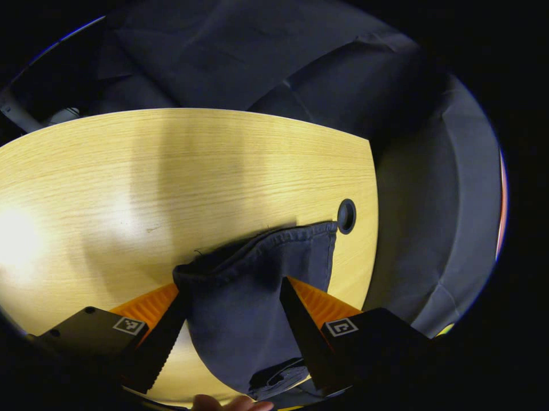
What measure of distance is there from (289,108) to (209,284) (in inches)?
20.01

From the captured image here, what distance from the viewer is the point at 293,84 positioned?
40.9cm

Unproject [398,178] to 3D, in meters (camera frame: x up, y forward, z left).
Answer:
(0.065, 0.325, -0.272)

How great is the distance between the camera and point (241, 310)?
0.131 meters

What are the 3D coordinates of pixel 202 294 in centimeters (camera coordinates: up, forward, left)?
(-7.5, 11.2, 5.0)

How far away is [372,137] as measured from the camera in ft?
1.220

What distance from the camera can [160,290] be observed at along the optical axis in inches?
3.90

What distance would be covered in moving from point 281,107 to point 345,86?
0.195m

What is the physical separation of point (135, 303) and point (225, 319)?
0.256ft

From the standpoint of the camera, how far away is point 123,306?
64 mm

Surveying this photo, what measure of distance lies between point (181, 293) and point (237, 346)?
3.90 inches

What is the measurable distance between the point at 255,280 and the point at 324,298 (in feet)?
0.202

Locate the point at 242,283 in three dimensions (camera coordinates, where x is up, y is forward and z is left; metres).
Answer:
(-0.071, 0.133, 0.023)

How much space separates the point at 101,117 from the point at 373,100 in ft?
1.630

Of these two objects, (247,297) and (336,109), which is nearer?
(247,297)

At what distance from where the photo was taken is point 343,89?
355mm

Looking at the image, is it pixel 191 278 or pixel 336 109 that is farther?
pixel 336 109

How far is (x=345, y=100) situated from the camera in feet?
1.227

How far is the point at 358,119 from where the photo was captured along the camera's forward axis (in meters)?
0.385

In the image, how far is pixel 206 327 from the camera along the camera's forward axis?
0.369 feet
